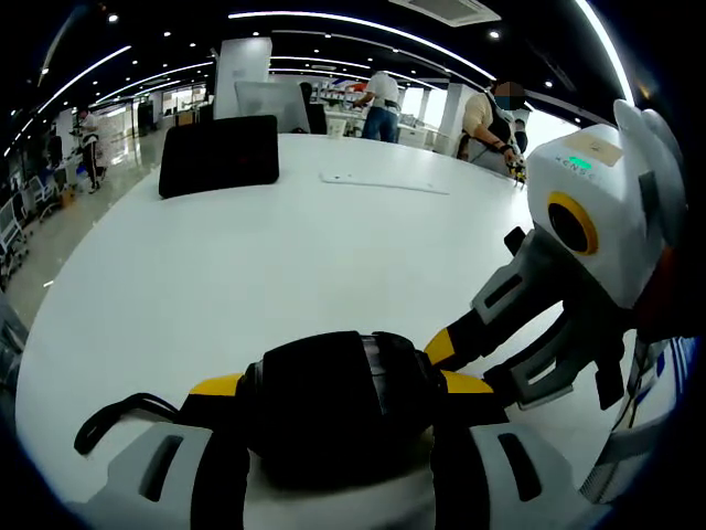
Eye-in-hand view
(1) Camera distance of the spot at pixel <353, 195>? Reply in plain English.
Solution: Estimated at 39.3 centimeters.
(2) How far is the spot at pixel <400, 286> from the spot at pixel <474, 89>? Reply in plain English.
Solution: About 666.8 centimeters.
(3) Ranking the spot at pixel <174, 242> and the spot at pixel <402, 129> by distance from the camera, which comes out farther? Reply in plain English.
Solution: It's the spot at pixel <402, 129>.
